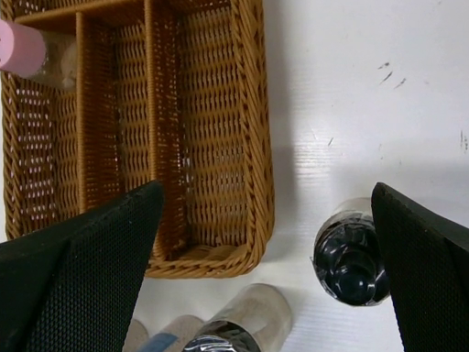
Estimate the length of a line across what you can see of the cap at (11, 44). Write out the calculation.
Actual span ≈ 4.3 cm
Endpoints: (5, 70), (17, 24)
Apparent span = √((17 − 5)² + (70 − 24)²) = 48 px
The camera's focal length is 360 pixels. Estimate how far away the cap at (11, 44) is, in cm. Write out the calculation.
Distance from the camera = focal length × actual span ÷ apparent span = 360 × 4.3 ÷ 48 = 32.2 cm
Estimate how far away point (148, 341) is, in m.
0.333
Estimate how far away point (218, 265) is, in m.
0.309
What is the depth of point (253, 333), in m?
0.280
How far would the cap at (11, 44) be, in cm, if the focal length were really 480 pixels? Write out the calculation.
Distance from the camera = focal length × actual span ÷ apparent span = 480 × 4.3 ÷ 48 = 43.0 cm
